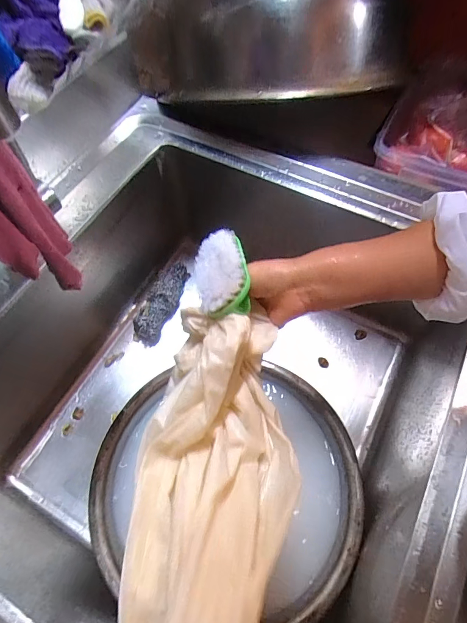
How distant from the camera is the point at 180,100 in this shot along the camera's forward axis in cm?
56.3

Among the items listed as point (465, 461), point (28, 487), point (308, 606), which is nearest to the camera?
point (465, 461)

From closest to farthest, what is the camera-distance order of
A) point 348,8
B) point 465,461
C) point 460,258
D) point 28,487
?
point 460,258 < point 465,461 < point 348,8 < point 28,487

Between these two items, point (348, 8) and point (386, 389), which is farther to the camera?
point (386, 389)

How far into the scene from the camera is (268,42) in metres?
0.52

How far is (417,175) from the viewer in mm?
530

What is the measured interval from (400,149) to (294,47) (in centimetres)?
21.5

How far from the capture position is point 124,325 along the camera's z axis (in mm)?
700

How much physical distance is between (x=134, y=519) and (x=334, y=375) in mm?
455

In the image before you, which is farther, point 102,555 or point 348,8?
point 348,8

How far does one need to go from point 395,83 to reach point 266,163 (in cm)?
21.5

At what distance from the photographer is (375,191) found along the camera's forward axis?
0.52 meters

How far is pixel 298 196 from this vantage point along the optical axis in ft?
1.76

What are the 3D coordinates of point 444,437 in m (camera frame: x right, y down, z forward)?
(0.212, 0.127, 0.368)

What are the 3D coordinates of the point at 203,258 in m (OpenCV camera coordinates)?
(-0.033, -0.058, 0.396)

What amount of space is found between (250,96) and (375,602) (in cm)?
59.6

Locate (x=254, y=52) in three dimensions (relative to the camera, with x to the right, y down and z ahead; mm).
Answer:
(31, -384, 545)

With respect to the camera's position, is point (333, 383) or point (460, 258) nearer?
point (460, 258)

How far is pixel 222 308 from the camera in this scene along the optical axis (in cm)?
32.7

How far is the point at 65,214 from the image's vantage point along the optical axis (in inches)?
20.46

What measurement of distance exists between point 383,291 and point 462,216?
86 mm

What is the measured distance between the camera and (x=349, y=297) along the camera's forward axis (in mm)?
348

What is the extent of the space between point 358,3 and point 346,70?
0.07 m
